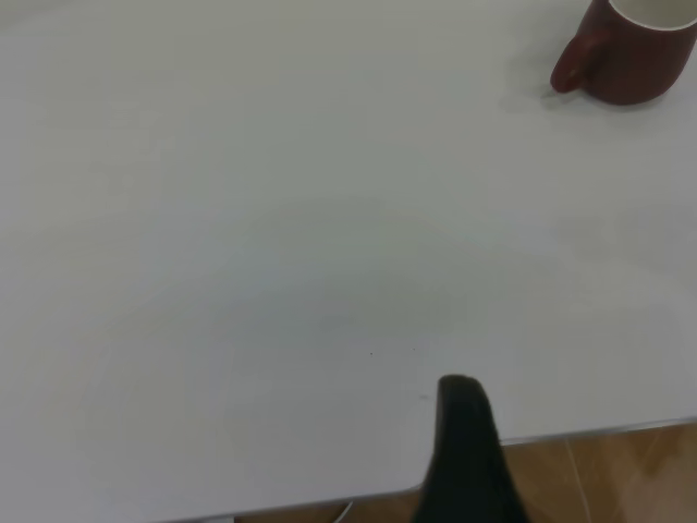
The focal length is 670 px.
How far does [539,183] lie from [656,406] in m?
0.197

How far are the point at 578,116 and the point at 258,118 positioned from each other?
281 mm

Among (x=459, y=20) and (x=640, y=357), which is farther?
(x=459, y=20)

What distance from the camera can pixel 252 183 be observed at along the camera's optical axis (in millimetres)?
562

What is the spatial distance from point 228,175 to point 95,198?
0.110 meters

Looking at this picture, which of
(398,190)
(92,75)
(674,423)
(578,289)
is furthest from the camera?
(92,75)

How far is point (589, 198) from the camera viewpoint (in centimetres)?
55.2

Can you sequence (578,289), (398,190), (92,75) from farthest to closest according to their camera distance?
(92,75) > (398,190) > (578,289)

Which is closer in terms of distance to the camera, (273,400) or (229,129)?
(273,400)

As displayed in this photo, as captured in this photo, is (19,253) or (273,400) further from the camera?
(19,253)

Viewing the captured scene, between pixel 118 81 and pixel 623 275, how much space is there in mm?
466

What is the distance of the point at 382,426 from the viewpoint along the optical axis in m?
0.474

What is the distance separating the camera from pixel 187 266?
0.530 meters

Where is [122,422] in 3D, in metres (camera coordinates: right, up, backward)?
(-0.166, -0.109, -0.478)

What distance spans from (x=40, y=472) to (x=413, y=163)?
1.203 ft

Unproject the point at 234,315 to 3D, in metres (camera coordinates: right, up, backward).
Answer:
(-0.093, -0.035, -0.511)

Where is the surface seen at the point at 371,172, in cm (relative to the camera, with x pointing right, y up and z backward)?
(1.3, 8.2, -56.5)

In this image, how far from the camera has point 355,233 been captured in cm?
54.0

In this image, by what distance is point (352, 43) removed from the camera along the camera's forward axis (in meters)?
0.627

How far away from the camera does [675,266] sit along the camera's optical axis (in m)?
0.525

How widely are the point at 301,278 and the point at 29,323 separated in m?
0.207

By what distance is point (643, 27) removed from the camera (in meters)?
0.510

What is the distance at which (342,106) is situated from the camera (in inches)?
23.46
